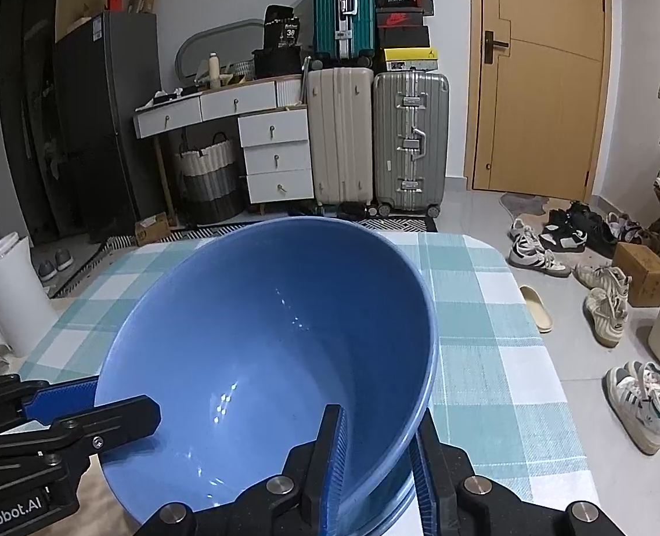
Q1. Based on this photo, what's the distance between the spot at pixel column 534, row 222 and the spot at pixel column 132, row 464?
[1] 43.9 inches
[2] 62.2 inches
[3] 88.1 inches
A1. 3

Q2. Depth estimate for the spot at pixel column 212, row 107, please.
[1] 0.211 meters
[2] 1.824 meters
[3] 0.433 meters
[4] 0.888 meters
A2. 2

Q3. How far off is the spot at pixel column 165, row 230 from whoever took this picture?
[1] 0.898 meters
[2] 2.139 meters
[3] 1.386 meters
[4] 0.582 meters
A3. 2

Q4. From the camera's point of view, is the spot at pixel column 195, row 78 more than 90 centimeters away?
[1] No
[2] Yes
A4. 2

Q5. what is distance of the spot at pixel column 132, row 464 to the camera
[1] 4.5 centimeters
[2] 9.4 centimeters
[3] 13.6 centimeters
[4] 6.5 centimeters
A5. 3

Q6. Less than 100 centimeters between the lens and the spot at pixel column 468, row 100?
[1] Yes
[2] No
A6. 2

